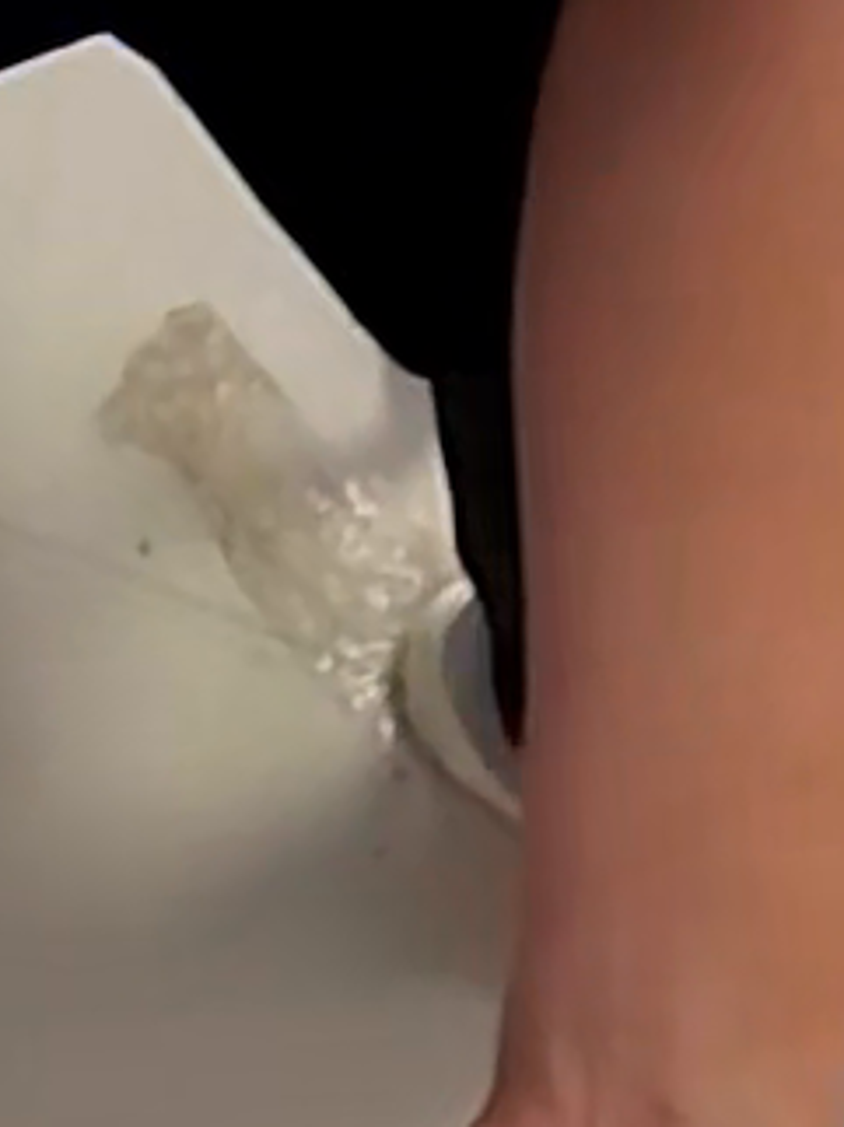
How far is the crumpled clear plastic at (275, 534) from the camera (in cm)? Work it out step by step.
Opposite edges: (131, 351), (423, 606)
Physical size ≈ 17.3 cm
Apparent size = sqrt((423 - 131)^2 + (606 - 351)^2) = 388 px
Focal length ≈ 2150 px
Distance from the camera = focal length * physical size / apparent size = 2150 * 17.3 / 388 = 95.9 cm
